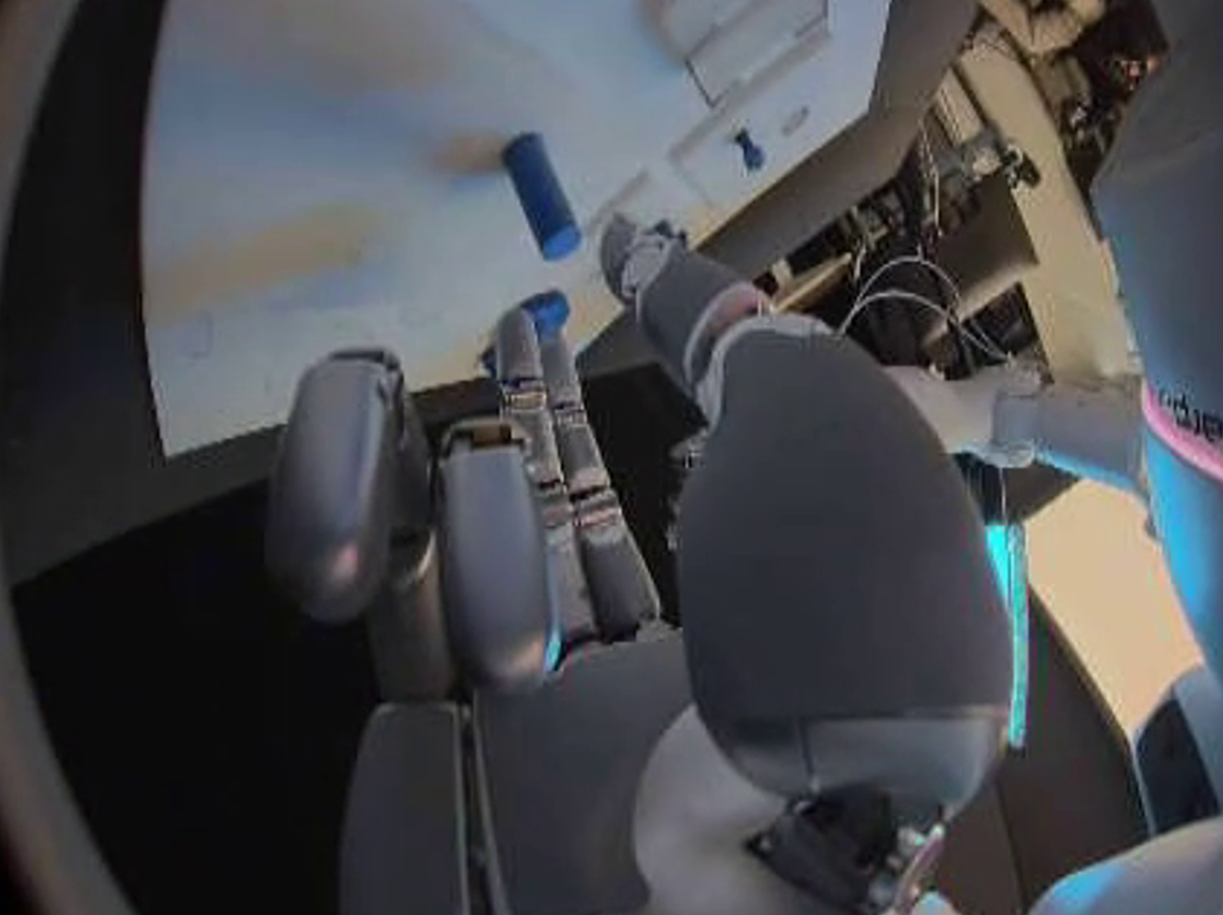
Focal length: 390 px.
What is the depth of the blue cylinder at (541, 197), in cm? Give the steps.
Real size ≈ 4.4 cm
Endpoints: (517, 136), (565, 255)
Apparent size = sqrt((565 - 517)^2 + (255 - 136)^2) = 128 px
Depth = focal length * real size / apparent size = 390 * 4.4 / 128 = 13.4 cm
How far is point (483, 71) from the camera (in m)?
0.101
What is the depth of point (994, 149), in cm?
104.5
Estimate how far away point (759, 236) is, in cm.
49.2
